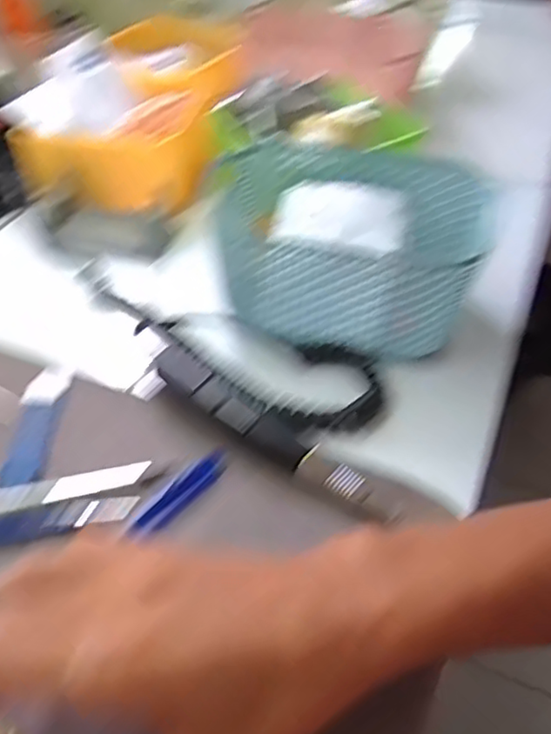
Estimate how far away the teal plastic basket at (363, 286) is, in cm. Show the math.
Endpoints: (217, 243), (490, 243)
Physical span: about 17.8 cm
Apparent span = 490 - 217 = 273 px
Focal length: about 650 px
Depth = focal length * physical span / apparent span = 650 * 17.8 / 273 = 42.4 cm
